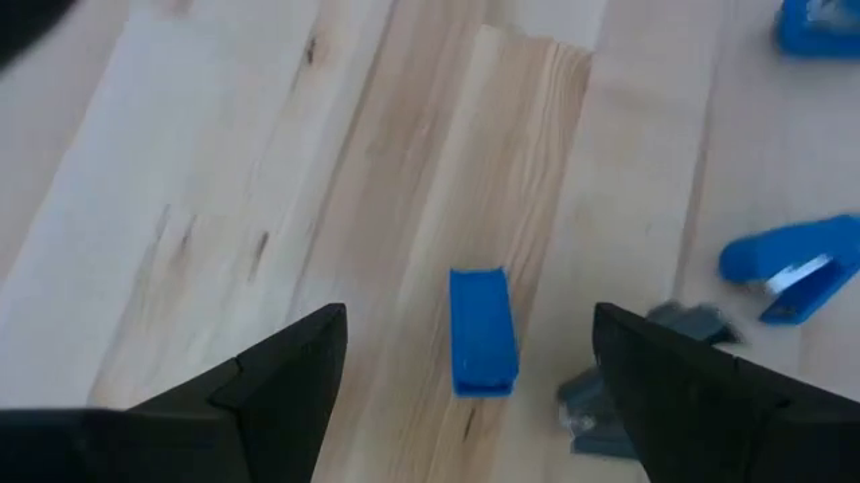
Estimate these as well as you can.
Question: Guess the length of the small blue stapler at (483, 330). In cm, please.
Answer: Approx. 4 cm

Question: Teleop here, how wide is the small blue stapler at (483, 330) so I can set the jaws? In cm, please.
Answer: Approx. 2 cm

